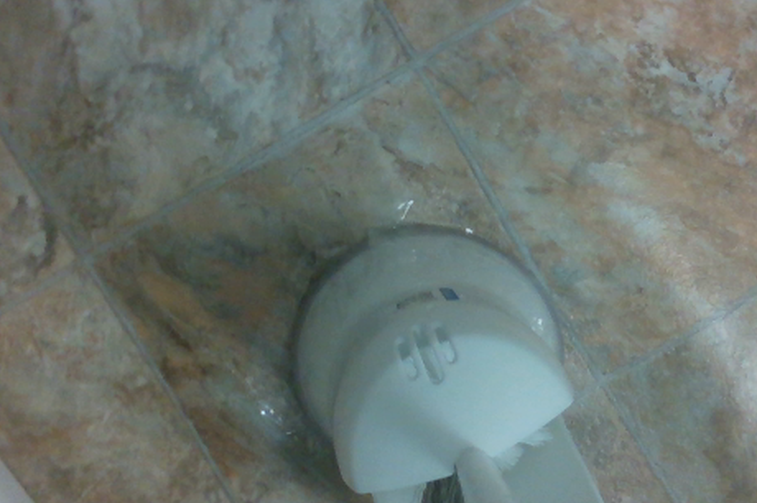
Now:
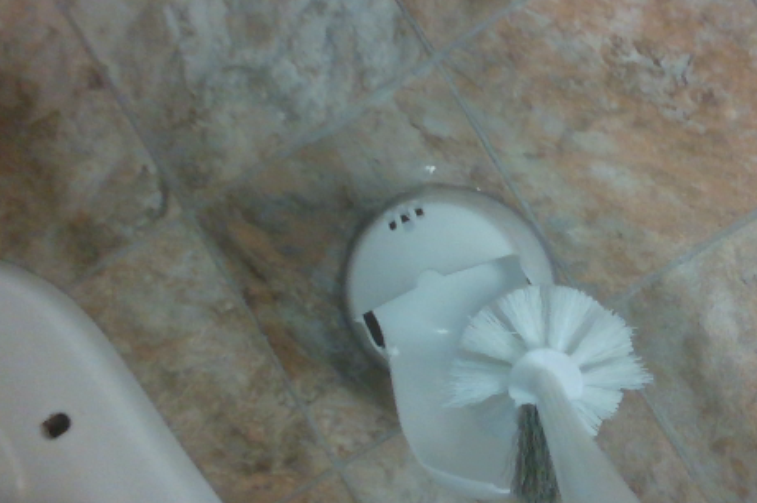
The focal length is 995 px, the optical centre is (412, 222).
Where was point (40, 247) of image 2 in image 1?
out of view
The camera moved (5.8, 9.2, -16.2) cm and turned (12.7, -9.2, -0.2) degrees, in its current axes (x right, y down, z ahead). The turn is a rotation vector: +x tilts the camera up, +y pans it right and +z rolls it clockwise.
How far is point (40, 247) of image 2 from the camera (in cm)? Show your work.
Same point in image 1: out of view, so can't triangulate
Estimated depth ~ 55.7 cm
